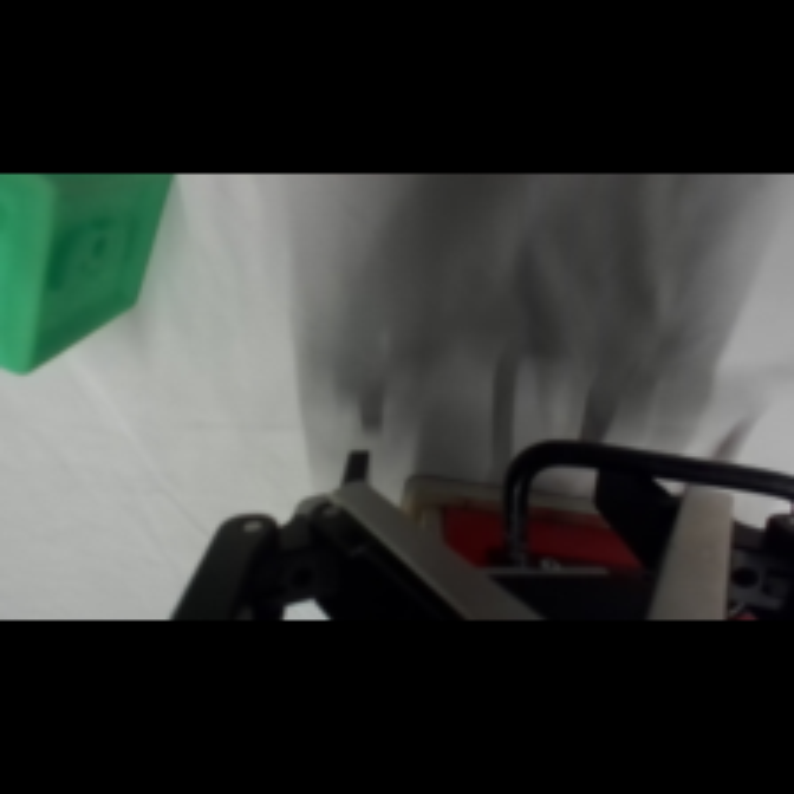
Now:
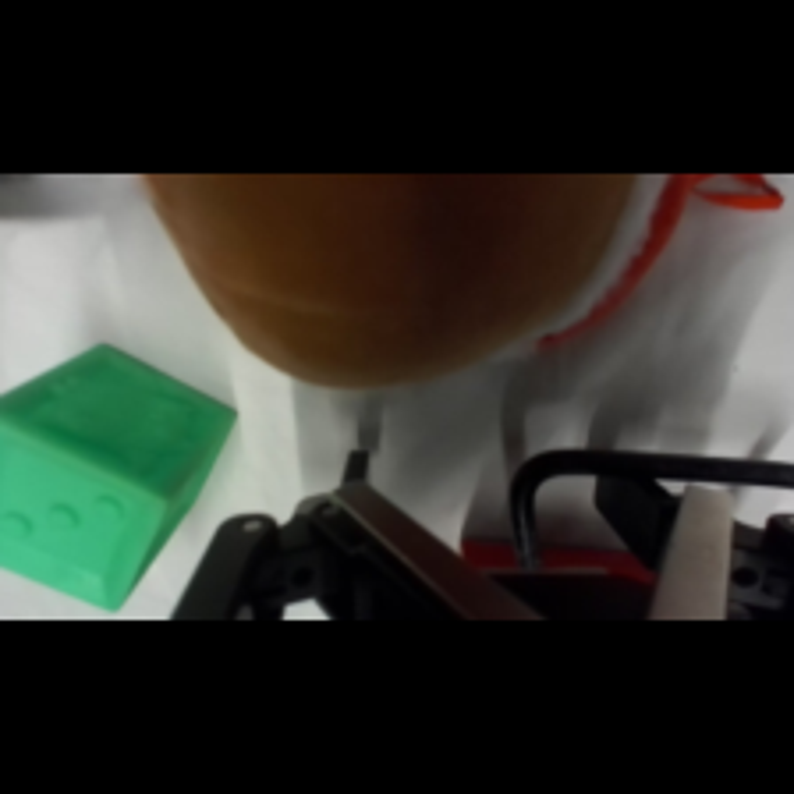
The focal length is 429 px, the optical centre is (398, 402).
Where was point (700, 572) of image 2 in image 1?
on the gripper
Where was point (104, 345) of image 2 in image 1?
out of view
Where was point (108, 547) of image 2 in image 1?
out of view
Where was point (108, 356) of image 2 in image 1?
out of view
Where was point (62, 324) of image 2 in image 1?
out of view
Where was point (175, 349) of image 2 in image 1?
out of view
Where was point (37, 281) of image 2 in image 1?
out of view
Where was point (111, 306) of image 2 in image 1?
out of view
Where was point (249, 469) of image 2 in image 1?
[197, 244]
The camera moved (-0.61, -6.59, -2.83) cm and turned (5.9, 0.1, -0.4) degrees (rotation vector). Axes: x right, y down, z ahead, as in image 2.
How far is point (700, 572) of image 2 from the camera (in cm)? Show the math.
In image 1: it moves with the camera, so can't triangulate
Depth by eye ≈ 8.0 cm
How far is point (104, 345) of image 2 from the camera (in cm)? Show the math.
In image 1: out of view, so can't triangulate
Depth by eye ≈ 15.5 cm
